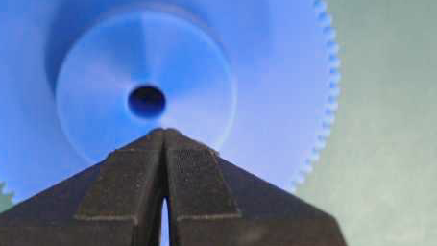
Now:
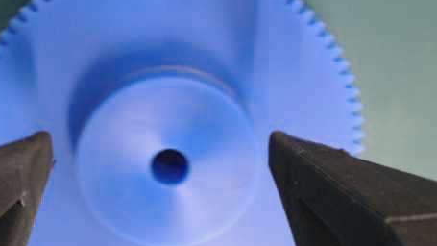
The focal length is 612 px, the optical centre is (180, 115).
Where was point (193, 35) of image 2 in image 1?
out of view
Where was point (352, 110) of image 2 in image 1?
[328, 39]
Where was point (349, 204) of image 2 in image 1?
on the gripper
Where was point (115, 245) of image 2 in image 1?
hidden
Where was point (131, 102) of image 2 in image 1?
[104, 39]
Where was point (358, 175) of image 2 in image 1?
on the gripper
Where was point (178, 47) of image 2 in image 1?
out of view
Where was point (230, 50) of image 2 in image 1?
out of view
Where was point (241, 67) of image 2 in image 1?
[214, 1]
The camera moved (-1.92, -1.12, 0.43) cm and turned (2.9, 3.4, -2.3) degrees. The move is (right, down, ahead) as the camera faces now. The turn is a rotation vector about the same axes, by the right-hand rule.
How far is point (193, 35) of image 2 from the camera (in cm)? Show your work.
Match in image 1: out of view, so can't triangulate
Depth ≈ 19.3 cm
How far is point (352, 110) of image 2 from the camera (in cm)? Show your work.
Match in image 1: (328, 39)
Lens distortion: small
Corrected for the turn = (328, 39) rotated by (-2.9, -3.4, 2.3) degrees = (292, 76)
Disparity in x = 292 − 352 = -60 px
Pixels from centre = 292 − 180 = 112 px
Depth = (focal length × move right − pixels from centre × move ahead) ÷ disparity = (612 × (-1.92) − 112 × 0.43) ÷ (-60) = (-1175.04 − 48.16) ÷ (-60) = -1223.2 ÷ (-60) = 20.4 cm
